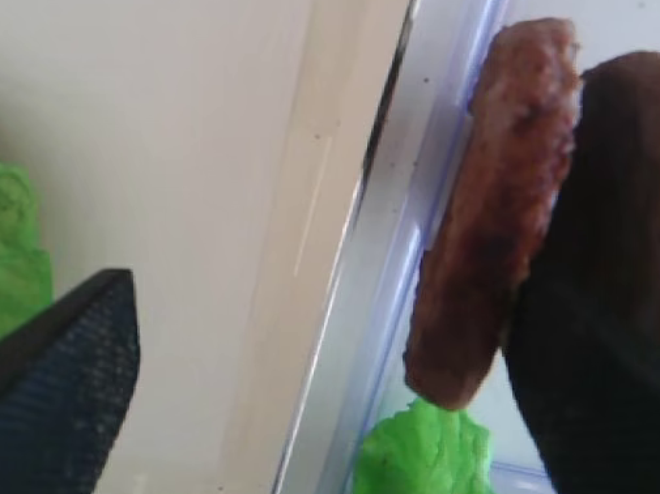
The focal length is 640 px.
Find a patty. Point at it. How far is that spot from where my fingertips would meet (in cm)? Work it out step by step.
Where the fingertips would meet: at (322, 309), depth: about 12.2 cm
Patty: at (518, 160), depth: about 11.0 cm
Forward = object depth - fingertip depth = 11.0 - 12.2 = -1.2 cm
Right of the fingertips: about 3.4 cm
Down from the fingertips: about -2.8 cm
Total distance = sqrt(forward^2 + right^2 + down^2) = sqrt((-1.2)^2 + 3.4^2 + (-2.8)^2) = 4.6 cm
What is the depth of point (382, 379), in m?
0.23
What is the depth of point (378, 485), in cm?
22.6
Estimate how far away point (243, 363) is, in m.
0.23
